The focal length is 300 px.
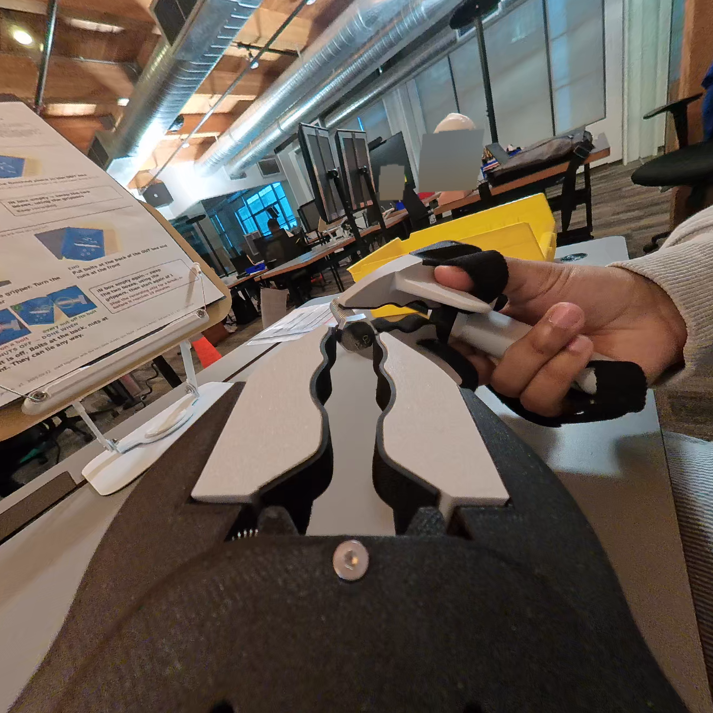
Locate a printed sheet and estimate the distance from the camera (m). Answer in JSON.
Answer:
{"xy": [77, 270], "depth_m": 0.367}

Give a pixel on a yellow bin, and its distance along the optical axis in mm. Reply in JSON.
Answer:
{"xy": [501, 231], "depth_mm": 368}

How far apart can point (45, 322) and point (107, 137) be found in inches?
207.06

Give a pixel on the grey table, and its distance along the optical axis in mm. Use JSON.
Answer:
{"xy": [578, 463], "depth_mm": 189}

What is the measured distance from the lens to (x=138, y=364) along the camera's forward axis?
1.230 ft

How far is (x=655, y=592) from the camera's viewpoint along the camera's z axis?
0.420ft

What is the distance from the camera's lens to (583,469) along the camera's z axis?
0.184 m

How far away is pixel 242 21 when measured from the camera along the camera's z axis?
8.219 feet

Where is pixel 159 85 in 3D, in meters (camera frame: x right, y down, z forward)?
(-1.949, -2.679, 2.954)

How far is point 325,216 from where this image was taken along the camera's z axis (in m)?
1.127

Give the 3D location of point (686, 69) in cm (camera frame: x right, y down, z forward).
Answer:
(189.4, -164.9, 171.9)

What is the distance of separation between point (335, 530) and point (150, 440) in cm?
36.6

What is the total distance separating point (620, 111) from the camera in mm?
4571

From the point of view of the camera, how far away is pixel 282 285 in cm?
306.9

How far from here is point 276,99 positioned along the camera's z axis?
4.705m

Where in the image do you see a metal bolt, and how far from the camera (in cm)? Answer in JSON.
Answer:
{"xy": [358, 342], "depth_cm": 13.8}

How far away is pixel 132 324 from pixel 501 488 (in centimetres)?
44.7

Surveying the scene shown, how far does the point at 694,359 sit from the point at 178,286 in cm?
52.4

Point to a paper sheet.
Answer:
(297, 322)

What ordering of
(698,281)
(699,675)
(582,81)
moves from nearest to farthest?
(699,675) < (698,281) < (582,81)

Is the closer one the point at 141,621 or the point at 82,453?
the point at 141,621

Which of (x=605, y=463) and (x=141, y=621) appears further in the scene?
(x=605, y=463)
